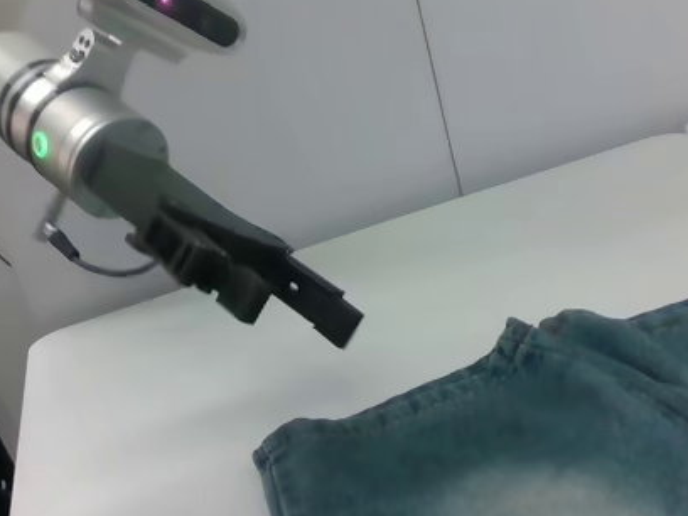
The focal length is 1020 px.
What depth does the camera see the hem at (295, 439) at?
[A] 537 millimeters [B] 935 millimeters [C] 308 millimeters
A

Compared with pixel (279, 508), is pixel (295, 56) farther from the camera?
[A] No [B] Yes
B

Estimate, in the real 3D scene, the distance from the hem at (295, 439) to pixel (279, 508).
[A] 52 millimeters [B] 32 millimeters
A

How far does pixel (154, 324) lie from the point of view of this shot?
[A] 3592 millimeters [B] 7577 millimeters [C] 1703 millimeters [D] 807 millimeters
D

